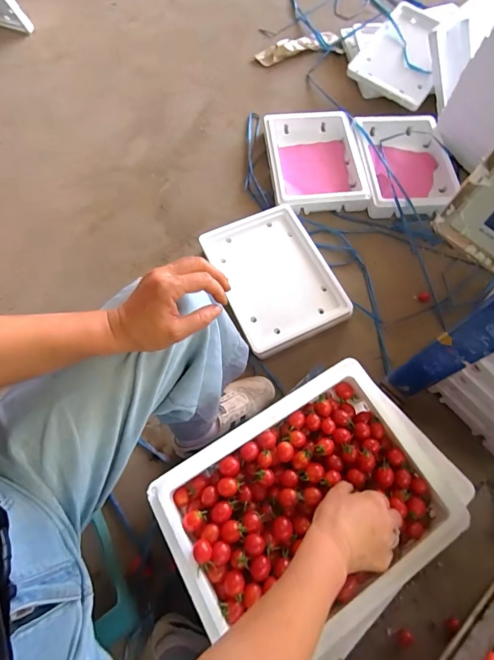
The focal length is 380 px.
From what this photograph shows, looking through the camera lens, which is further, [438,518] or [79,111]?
[79,111]

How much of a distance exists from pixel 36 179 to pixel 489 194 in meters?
1.15

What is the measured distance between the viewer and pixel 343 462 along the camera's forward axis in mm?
541

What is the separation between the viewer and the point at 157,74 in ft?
4.18

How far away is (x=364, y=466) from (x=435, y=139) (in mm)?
1019

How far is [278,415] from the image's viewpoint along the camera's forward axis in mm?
548

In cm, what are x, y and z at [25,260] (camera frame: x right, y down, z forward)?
(-56.1, -18.0, 97.7)

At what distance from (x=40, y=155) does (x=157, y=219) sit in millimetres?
412

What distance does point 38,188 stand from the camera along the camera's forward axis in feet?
3.48

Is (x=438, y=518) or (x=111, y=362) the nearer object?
(x=111, y=362)

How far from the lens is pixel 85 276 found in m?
0.96

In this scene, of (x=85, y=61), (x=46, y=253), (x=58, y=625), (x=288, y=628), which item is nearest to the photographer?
(x=288, y=628)

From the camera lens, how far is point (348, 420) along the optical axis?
0.56 metres

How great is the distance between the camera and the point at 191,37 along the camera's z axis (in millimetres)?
1299

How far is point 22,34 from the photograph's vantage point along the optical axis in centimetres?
128.3

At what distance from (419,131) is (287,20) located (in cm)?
73.8

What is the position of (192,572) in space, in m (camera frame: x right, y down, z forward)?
(-0.064, 0.287, 0.482)

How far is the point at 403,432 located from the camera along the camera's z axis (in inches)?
21.64

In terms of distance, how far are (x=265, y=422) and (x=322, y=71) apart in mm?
1226

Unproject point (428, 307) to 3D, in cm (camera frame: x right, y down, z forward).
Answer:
(45.6, -5.8, 92.5)

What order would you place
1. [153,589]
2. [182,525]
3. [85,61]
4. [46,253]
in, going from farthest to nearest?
1. [85,61]
2. [46,253]
3. [153,589]
4. [182,525]

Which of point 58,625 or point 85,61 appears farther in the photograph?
point 85,61

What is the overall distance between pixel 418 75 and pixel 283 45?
46.4 centimetres
